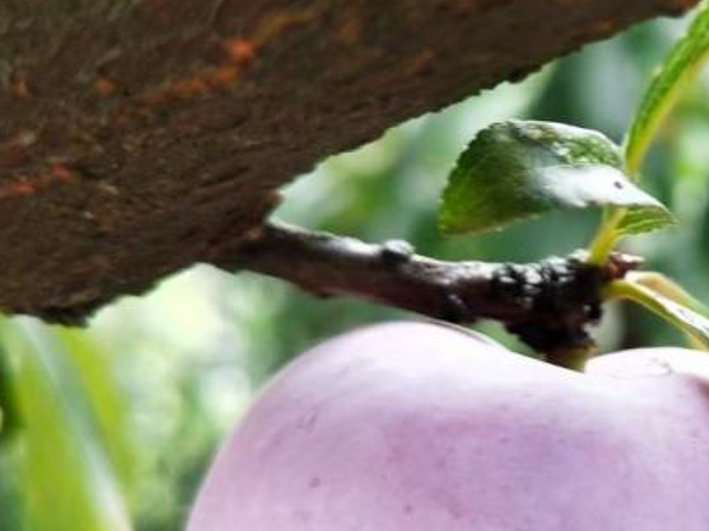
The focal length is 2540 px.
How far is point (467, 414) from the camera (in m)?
0.190
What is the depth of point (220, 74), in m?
0.157
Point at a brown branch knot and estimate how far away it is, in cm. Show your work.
Location: (443, 286)
Edges: (225, 247), (601, 309)
Apparent span = √((601 − 225)² + (309 − 247)²) = 381 px
Actual span ≈ 3.0 cm
Distance = focal length × actual span ÷ apparent span = 2540 × 3.0 ÷ 381 = 20.0 cm
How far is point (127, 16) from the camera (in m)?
0.154
